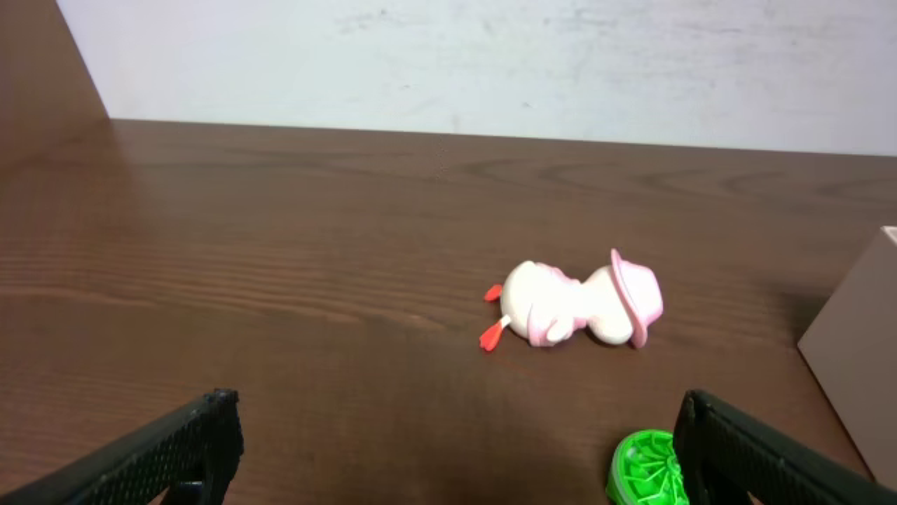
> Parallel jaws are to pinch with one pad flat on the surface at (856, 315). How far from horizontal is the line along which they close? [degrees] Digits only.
6
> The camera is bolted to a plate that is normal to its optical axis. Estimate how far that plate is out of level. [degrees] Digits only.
53
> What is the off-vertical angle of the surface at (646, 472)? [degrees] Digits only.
86
